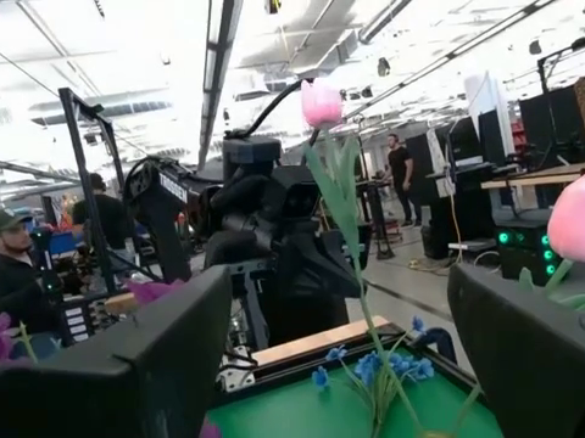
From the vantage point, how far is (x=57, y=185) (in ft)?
16.11

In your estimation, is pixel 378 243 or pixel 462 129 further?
pixel 378 243

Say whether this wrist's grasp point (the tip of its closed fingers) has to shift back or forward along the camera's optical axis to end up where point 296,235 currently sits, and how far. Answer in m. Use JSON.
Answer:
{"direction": "forward", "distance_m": 0.256}

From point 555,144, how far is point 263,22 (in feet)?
10.14

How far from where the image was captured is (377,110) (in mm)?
5174

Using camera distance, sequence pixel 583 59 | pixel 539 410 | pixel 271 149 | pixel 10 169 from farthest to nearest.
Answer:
pixel 10 169, pixel 583 59, pixel 271 149, pixel 539 410

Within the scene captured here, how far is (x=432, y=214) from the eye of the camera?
4128 mm

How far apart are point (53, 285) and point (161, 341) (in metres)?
2.27

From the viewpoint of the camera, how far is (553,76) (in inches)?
137.53

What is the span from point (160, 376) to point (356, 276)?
0.28 m

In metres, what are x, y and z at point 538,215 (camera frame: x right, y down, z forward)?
(1.999, -0.024, 3.141)

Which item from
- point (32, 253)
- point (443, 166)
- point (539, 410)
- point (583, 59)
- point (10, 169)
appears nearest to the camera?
point (539, 410)

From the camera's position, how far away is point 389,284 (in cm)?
382.2

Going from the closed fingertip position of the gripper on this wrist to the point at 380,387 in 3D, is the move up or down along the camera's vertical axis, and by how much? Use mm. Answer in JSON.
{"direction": "down", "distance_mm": 221}

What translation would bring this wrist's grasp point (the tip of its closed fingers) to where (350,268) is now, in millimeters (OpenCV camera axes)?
(39, 26, 237)

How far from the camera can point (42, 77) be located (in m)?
4.37

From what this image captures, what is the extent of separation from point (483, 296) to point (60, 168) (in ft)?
18.76

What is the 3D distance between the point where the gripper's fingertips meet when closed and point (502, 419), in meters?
0.05

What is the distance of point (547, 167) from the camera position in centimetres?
343.7

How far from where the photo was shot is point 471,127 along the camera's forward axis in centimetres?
383.5

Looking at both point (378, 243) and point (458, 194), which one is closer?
point (458, 194)

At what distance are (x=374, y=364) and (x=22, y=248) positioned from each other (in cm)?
216.9

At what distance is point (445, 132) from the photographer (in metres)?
3.87

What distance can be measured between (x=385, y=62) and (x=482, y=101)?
4.604 feet

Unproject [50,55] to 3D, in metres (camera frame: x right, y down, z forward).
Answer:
(-2.457, -1.667, 4.004)

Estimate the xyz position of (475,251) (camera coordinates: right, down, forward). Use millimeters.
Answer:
(1794, 315, 3799)
